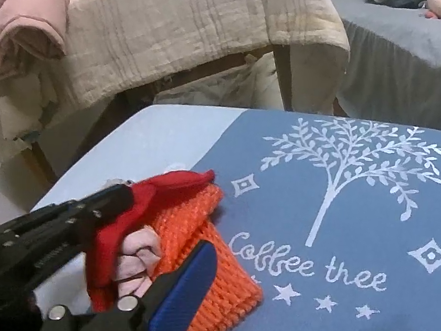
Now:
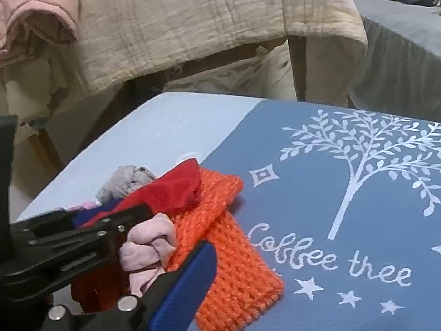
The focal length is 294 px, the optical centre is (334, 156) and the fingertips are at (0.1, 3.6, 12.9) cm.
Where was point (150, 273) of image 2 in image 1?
[137, 281]
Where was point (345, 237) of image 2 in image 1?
[322, 243]
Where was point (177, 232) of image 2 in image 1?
[161, 242]
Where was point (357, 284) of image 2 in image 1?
[333, 290]
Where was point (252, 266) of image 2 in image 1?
[231, 274]
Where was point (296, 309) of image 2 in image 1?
[275, 314]
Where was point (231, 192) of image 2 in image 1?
[212, 201]
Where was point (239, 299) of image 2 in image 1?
[219, 306]
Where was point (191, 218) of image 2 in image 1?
[173, 228]
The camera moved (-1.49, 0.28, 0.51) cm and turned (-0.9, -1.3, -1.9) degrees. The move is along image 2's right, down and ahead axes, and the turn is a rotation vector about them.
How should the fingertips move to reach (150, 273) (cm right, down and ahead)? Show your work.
In image 1: (137, 281)
Lens distortion: too large to triangulate
Estimated depth ≈ 16.0 cm
Right of the camera ≈ -12.5 cm
Down from the camera ≈ 7.9 cm
Offset = (right, down, depth) - fingertips = (-12.5, 7.9, 16.0) - (0.1, 3.6, 12.9) = (-12.6, 4.3, 3.1) cm
Between the fingers? no
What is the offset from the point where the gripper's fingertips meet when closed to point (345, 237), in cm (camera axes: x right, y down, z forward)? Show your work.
In image 1: (322, 243)
Lens distortion: small
Without the rotation = (322, 243) rotated by (0.9, 1.3, 1.9) degrees = (326, 238)
Shift in x = 326 - 345 = -19 px
Pixels from centre = 326 - 334 = -8 px
Depth = (focal length × move right - pixels from centre × move ahead) / shift = (294 × (-1.49) - (-8) × 0.51) / (-19) = (-438.06 - (-4.08)) / (-19) = -433.98 / (-19) = 22.8 cm
Right of the camera = (x - centre x) × depth / focal length = (345 - 334) × 22.8 / 294 = 0.9 cm
Down from the camera = (y - centre y) × depth / focal length = (237 - 156) × 22.8 / 294 = 6.3 cm
Offset = (right, down, depth) - fingertips = (0.9, 6.3, 22.8) - (0.1, 3.6, 12.9) = (0.8, 2.7, 9.9) cm
Between the fingers? no
